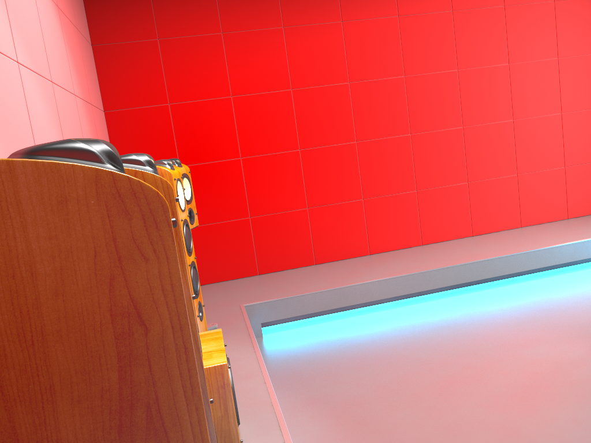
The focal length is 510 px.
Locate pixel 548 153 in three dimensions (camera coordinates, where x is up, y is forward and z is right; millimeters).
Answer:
(637, 4763, 2355)

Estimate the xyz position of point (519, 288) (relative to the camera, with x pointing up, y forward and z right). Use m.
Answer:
(-0.50, 3.87, 1.69)

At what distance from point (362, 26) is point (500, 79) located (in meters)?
1.36

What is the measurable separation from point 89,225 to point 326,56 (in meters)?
4.10

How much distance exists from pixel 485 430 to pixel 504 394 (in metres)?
0.32

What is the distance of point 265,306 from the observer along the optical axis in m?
3.57

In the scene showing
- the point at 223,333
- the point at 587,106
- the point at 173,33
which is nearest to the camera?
the point at 223,333

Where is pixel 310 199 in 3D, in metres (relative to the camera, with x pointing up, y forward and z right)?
(0.19, 4.37, 0.13)

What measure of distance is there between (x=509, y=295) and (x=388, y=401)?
170 cm

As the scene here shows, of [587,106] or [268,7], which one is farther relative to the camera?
[587,106]

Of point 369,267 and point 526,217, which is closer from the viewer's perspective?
point 369,267

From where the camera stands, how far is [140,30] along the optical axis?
3.96 meters

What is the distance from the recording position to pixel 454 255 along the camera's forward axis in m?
4.10

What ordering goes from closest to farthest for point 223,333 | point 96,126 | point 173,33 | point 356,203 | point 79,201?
point 79,201, point 223,333, point 96,126, point 173,33, point 356,203

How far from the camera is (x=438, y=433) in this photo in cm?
217

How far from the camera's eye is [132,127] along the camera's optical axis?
13.2ft

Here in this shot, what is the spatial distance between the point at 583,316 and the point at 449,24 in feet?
8.73

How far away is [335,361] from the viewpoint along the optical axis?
302cm

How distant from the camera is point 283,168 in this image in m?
4.30

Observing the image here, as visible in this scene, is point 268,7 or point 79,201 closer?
point 79,201

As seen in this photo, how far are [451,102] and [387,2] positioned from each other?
3.35ft

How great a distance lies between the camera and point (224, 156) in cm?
419

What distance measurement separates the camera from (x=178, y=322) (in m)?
0.47
